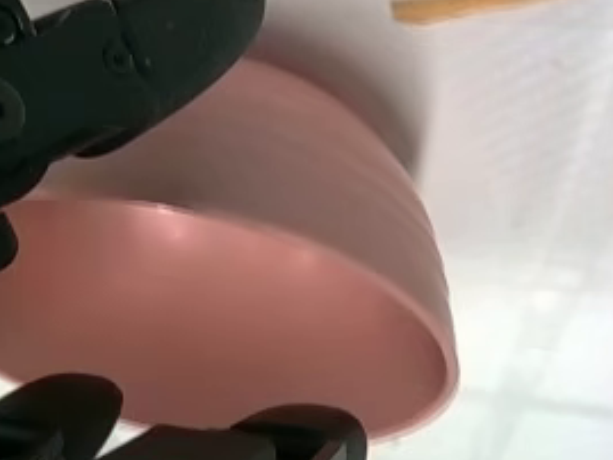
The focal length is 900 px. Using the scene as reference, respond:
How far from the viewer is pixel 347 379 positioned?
0.792 feet

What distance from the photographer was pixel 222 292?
0.836 ft

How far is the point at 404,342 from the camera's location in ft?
0.738

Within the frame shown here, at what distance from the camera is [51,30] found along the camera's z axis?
0.327ft

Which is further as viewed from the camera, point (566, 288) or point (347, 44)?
point (566, 288)

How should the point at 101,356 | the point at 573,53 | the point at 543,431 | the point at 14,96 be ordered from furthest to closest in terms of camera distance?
the point at 543,431 > the point at 101,356 > the point at 573,53 > the point at 14,96

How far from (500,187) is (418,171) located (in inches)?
0.85

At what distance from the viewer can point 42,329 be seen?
9.37 inches

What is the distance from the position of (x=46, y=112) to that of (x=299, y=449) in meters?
0.065

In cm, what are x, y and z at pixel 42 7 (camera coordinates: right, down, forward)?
(-6.1, -5.1, 20.8)

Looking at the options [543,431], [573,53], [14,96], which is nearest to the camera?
[14,96]

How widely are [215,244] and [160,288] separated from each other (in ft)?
0.065

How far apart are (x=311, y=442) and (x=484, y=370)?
210 mm

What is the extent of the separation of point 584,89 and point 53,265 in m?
0.137

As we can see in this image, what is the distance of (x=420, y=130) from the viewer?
228 millimetres

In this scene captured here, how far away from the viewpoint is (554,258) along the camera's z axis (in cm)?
26.6

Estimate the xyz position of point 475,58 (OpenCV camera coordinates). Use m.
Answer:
(0.036, -0.037, 0.206)

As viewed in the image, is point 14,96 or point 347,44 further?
point 347,44

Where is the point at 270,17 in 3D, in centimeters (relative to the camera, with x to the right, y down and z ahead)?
(-0.9, -4.6, 20.3)

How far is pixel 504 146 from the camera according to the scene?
229 millimetres

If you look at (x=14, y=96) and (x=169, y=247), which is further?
(x=169, y=247)

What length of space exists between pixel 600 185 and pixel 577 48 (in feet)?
0.159

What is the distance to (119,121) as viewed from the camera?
0.346 ft
